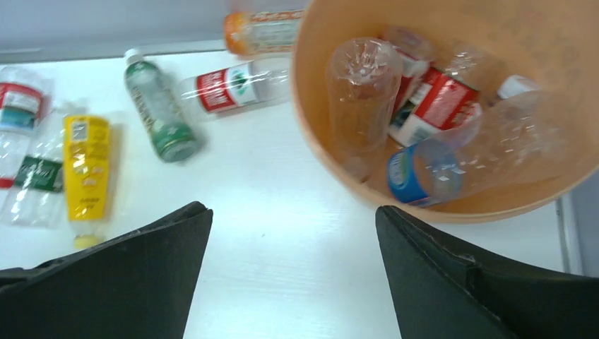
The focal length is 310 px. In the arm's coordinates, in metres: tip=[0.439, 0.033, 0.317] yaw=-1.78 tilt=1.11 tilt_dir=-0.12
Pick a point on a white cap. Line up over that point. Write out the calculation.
White cap: at (516, 85)
Spot straight below the gripper: (334, 227)
Error right in the image ≈ 0.183 m
Error up in the image ≈ 0.124 m
Image right, in the arm's axes = (cos(yaw), sin(yaw)) = (cos(-1.78), sin(-1.78)) = (-0.208, -0.978)
Image up, in the arm's axes = (-sin(yaw), cos(yaw)) = (0.978, -0.208)
Move = error right · image right + error up · image up = 0.183 · (-0.208, -0.978) + 0.124 · (0.978, -0.208) = (0.083, -0.205) m
Goal = tip + move = (0.439, 0.033) + (0.083, -0.205) = (0.522, -0.172) m
Length of the move = √(0.083² + (-0.205)²) = 0.221 m
Lined up to begin with (within 0.02 m)? 0.221 ≥ 0.02, so no
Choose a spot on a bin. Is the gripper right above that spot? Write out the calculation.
Bin: at (537, 33)
Spot straight below the gripper: (334, 227)
Error right in the image ≈ 0.200 m
Error up in the image ≈ 0.165 m
Image right, in the arm's axes = (cos(yaw), sin(yaw)) = (cos(-1.78), sin(-1.78)) = (-0.208, -0.978)
Image up, in the arm's axes = (-sin(yaw), cos(yaw)) = (0.978, -0.208)
Move = error right · image right + error up · image up = 0.200 · (-0.208, -0.978) + 0.165 · (0.978, -0.208) = (0.120, -0.230) m
Goal = tip + move = (0.439, 0.033) + (0.120, -0.230) = (0.559, -0.197) m
Length of the move = √(0.120² + (-0.230)²) = 0.259 m
Lined up (within 0.02 m)? 0.259 ≥ 0.02, so no
